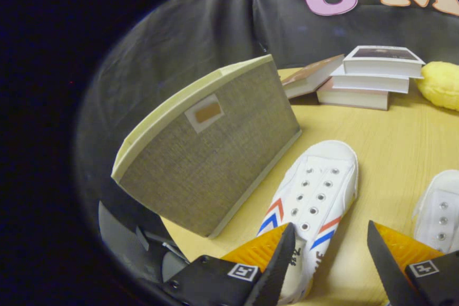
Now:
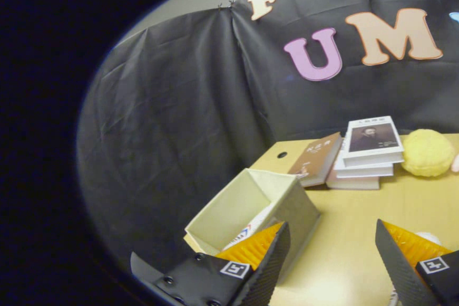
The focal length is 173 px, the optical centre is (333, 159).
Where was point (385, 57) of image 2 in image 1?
[406, 2]
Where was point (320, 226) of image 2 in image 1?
[298, 143]
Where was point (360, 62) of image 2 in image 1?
[378, 1]
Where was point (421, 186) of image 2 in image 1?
[442, 118]
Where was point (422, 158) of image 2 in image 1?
[447, 79]
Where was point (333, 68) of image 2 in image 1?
[347, 4]
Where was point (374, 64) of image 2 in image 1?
[393, 5]
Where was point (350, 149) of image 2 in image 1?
[354, 56]
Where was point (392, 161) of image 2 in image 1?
[408, 74]
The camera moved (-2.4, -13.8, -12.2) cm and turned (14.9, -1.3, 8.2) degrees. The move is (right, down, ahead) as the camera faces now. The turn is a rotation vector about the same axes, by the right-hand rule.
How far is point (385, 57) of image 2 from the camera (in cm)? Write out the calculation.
Match in image 1: (406, 2)
Lens distortion: too large to triangulate
Depth by eye ≈ 62.0 cm
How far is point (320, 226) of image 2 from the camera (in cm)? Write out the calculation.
Match in image 1: (298, 143)
Lens distortion: too large to triangulate
Depth by eye ≈ 41.3 cm
